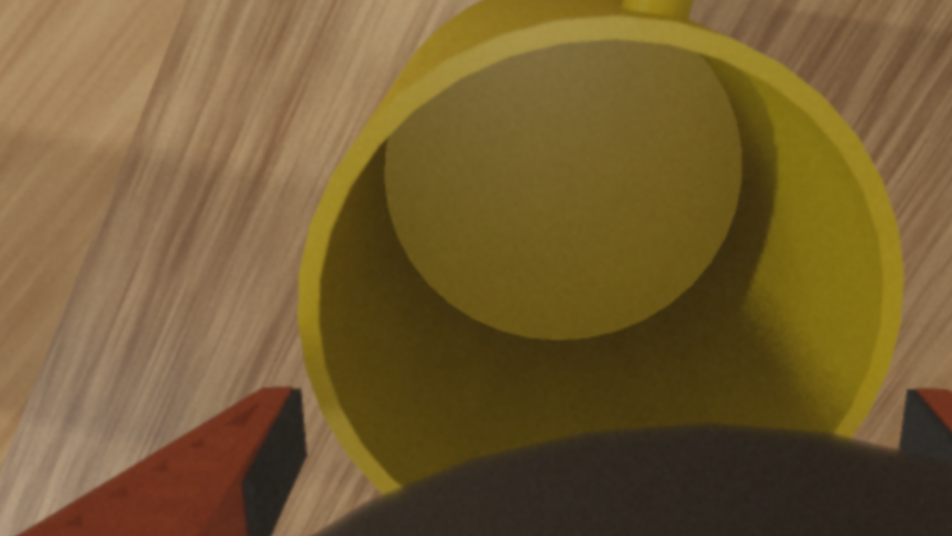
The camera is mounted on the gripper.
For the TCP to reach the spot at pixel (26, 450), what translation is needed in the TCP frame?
left 14.0 centimetres, down 5.9 centimetres, forward 7.9 centimetres

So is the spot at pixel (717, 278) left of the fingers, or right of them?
right

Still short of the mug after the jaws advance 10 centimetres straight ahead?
nope

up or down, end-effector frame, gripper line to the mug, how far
up 0.6 centimetres

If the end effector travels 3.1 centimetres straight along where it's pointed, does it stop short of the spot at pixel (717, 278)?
yep

